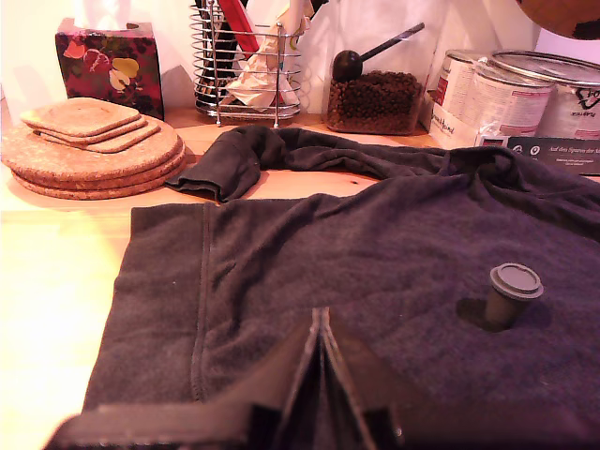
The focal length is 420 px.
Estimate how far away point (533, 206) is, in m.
0.42
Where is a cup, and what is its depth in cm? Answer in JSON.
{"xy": [517, 286], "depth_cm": 27.1}
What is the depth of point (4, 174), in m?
0.41
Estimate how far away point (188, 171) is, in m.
0.40
